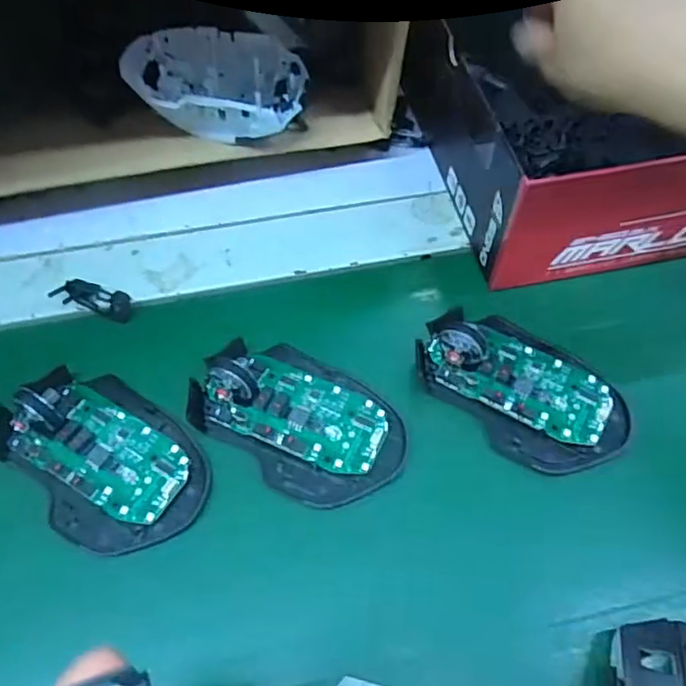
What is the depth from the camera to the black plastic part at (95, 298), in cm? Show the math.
Opposite edges: (52, 290), (131, 316)
Actual size across the line of sight ≈ 5.0 cm
Apparent size = √((131 − 52)² + (316 − 290)²) = 83 px
Focal length ≈ 610 px
Distance from the camera = focal length × actual size ÷ apparent size = 610 × 5.0 ÷ 83 = 36.7 cm
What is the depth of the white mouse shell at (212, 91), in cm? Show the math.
Opposite edges: (119, 71), (306, 94)
Actual size across the line of sight ≈ 12.1 cm
Apparent size = √((306 − 119)² + (94 − 71)²) = 188 px
Distance from the camera = focal length × actual size ÷ apparent size = 610 × 12.1 ÷ 188 = 39.3 cm
